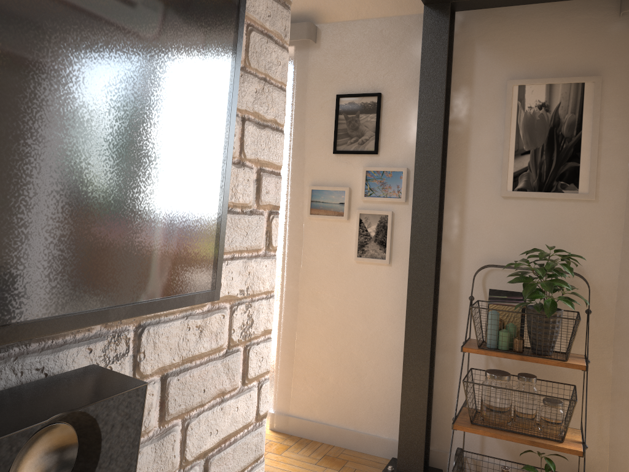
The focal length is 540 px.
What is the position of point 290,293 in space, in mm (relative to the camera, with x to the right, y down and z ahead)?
(-135, 460, 3108)

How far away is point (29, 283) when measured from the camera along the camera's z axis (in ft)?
1.41

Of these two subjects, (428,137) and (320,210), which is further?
(320,210)

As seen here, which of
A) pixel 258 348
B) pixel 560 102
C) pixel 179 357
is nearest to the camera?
pixel 179 357

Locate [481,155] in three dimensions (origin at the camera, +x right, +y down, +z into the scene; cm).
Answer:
(85, -29, 275)

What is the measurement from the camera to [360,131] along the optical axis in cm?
301

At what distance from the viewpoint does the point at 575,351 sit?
2.55 m

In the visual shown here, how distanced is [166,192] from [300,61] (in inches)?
107

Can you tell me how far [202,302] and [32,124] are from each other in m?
0.29

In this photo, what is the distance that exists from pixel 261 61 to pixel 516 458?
8.26 feet

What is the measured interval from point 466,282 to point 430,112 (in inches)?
34.5

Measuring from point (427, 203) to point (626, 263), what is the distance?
3.00 feet

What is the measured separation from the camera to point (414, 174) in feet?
8.90

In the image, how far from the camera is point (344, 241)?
9.98ft

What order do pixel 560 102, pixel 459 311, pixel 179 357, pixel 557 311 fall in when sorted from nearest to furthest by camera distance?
1. pixel 179 357
2. pixel 557 311
3. pixel 560 102
4. pixel 459 311

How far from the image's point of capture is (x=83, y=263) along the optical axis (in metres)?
0.48

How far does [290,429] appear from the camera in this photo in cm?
313

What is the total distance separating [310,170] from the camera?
10.3 ft

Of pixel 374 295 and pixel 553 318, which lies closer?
pixel 553 318

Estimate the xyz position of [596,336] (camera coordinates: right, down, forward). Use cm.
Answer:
(130, 57, 251)

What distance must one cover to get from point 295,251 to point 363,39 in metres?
1.24

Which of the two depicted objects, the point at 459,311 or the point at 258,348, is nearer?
the point at 258,348

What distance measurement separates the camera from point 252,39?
2.75ft
